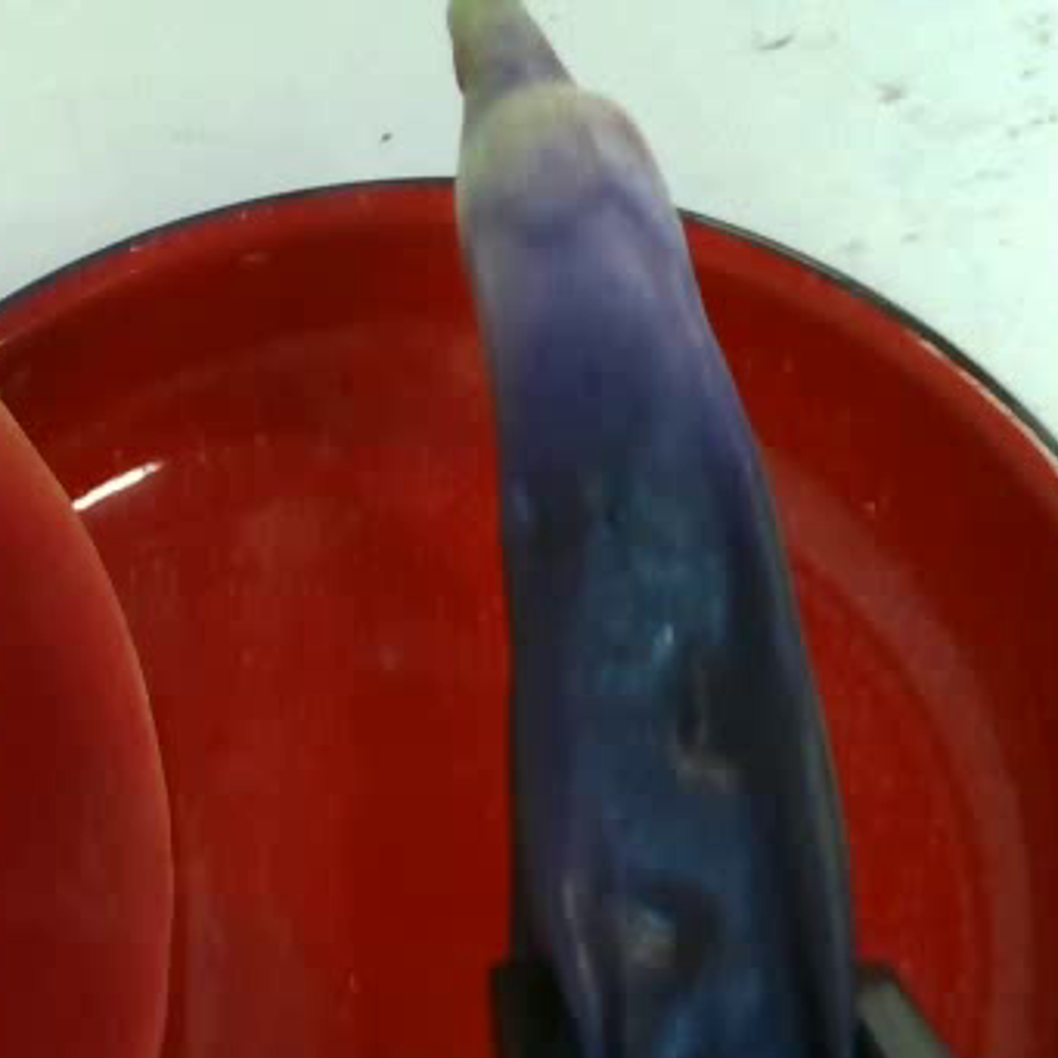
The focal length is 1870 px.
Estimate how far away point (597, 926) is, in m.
0.16
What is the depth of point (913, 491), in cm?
30.6
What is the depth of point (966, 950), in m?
0.30
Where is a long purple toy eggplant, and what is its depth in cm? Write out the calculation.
Position in the image: (665, 808)
Edges: (517, 687), (808, 666)
Size in the image = √((808 − 517)² + (687 − 666)²) = 292 px
True size ≈ 2.6 cm
Depth = focal length × true size / size in the image = 1870 × 2.6 / 292 = 16.7 cm
